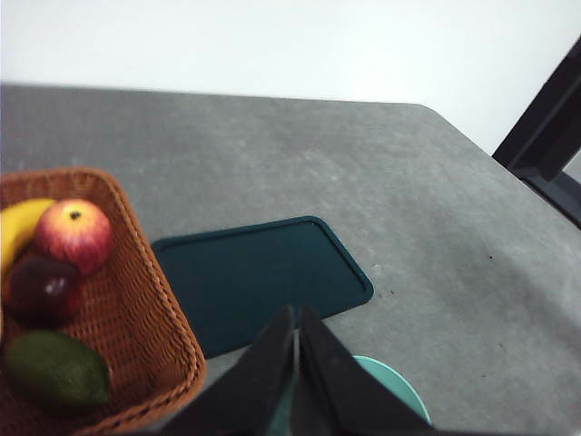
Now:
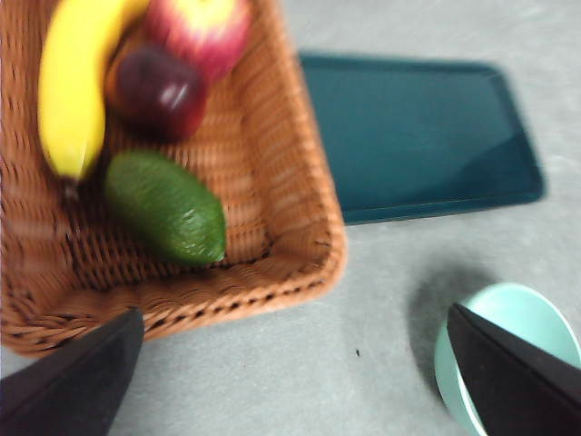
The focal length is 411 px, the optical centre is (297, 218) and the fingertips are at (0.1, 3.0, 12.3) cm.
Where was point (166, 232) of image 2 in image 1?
[54, 383]
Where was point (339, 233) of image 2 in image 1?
[196, 351]
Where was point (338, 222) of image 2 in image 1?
[193, 344]
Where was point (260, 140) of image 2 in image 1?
[131, 306]
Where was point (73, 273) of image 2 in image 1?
out of view
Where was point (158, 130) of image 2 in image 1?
[46, 316]
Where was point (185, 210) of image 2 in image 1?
[69, 363]
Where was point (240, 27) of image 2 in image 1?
[104, 231]
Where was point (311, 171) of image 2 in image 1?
[168, 314]
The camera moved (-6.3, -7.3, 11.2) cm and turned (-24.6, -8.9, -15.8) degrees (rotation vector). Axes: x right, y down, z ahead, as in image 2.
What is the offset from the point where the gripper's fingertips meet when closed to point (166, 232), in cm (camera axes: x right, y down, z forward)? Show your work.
Match in image 1: (54, 383)
Lens distortion: small
Without the rotation = (54, 383) rotated by (24.6, 8.9, 15.8) degrees = (133, 140)
Shift in y = 140 - 232 = -92 px
Pixels from centre = 140 - 218 = -78 px
Depth = (focal length · move down - pixels from centre · move ahead) / shift = (411 · (-7.3) - (-78) · 11.2) / (-92) = (-3000.3 - (-873.6)) / (-92) = -2126.7 / (-92) = 23.1 cm
Right of the camera = (x - centre x) · depth / focal length = (166 - 297) · 23.1 / 411 = -7.4 cm
Down from the camera = (y - centre y) · depth / focal length = (232 - 218) · 23.1 / 411 = 0.8 cm
Offset = (right, down, depth) - fingertips = (-7.4, 0.8, 23.1) - (0.1, 3.0, 12.3) = (-7.5, -2.2, 10.8) cm
Between the fingers? no
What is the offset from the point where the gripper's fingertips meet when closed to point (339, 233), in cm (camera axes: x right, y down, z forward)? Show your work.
Match in image 1: (196, 351)
Lens distortion: small
Without the rotation = (196, 351) rotated by (24.6, 8.9, 15.8) degrees = (257, 149)
Shift in y = 149 - 233 = -84 px
Pixels from centre = 149 - 218 = -69 px
Depth = (focal length · move down - pixels from centre · move ahead) / shift = (411 · (-7.3) - (-69) · 11.2) / (-84) = (-3000.3 - (-772.8)) / (-84) = -2227.5 / (-84) = 26.5 cm
Right of the camera = (x - centre x) · depth / focal length = (339 - 297) · 26.5 / 411 = 2.7 cm
Down from the camera = (y - centre y) · depth / focal length = (233 - 218) · 26.5 / 411 = 1.0 cm
Offset = (right, down, depth) - fingertips = (2.7, 1.0, 26.5) - (0.1, 3.0, 12.3) = (2.6, -2.0, 14.2) cm
Between the fingers? no
